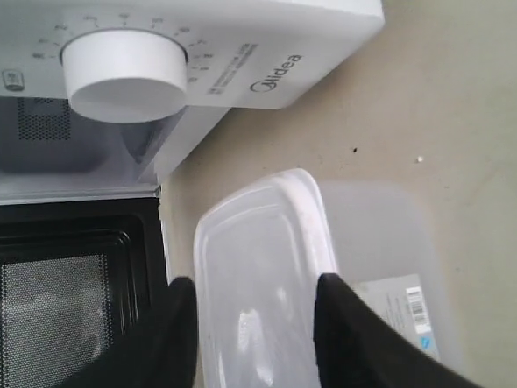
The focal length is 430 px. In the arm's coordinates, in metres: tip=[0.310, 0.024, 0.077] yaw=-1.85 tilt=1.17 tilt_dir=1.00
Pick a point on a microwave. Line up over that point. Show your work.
Microwave: at (97, 94)
Spot straight below the gripper: (480, 275)
Gap right in the image ≈ -0.062 m
Gap up in the image ≈ 0.062 m
Image right, in the arm's axes = (cos(yaw), sin(yaw)) = (cos(-1.85), sin(-1.85)) = (-0.276, -0.961)
Image up, in the arm's axes = (-sin(yaw), cos(yaw)) = (0.961, -0.276)
Move = gap right × image right + gap up × image up = -0.062 × (-0.276, -0.961) + 0.062 × (0.961, -0.276) = (0.077, 0.042) m
New position = tip + move = (0.310, 0.024) + (0.077, 0.042) = (0.387, 0.066) m
Length of the move = √(0.077² + 0.042²) = 0.088 m
Already lined up (within 0.02 m)? 0.088 ≥ 0.02, so no
